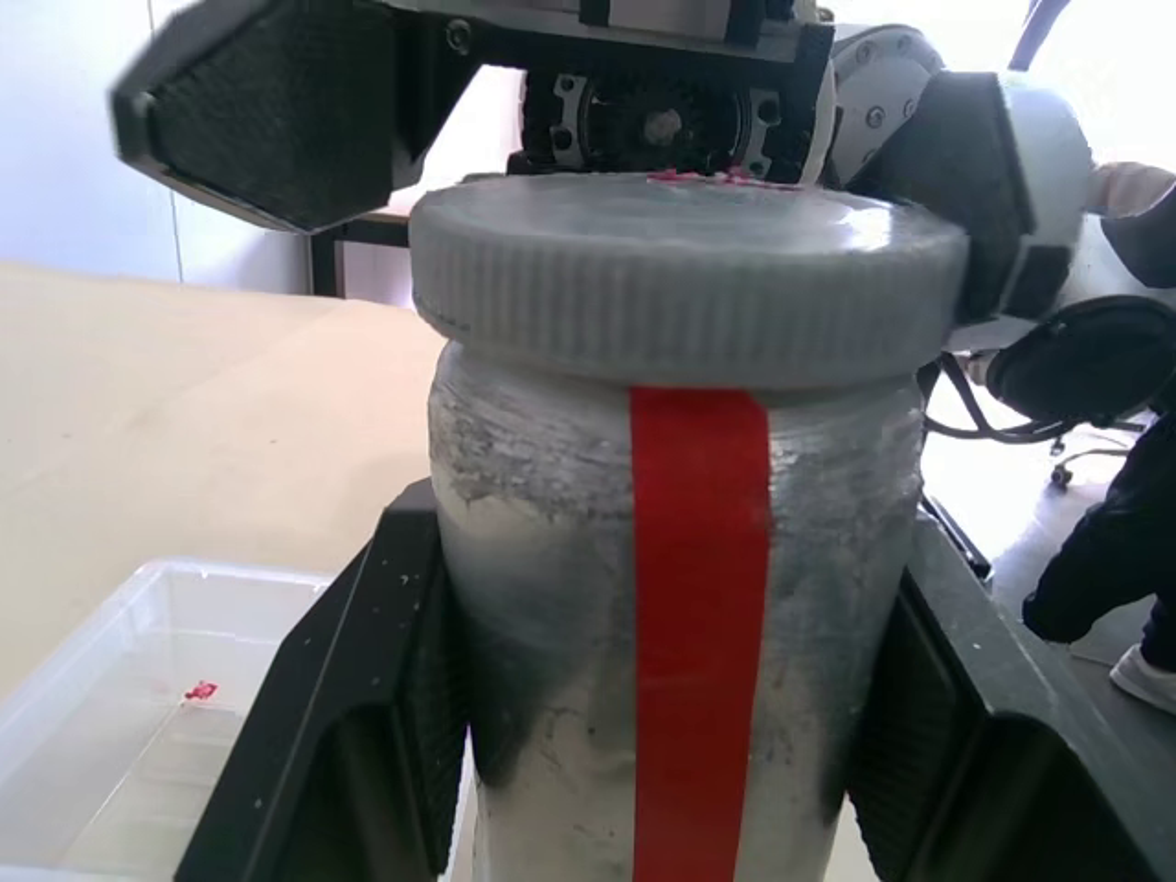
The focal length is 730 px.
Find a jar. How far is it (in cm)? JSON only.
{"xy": [675, 625], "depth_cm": 5.8}
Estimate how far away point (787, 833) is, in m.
0.07
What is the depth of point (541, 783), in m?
0.07
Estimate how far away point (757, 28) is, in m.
0.11
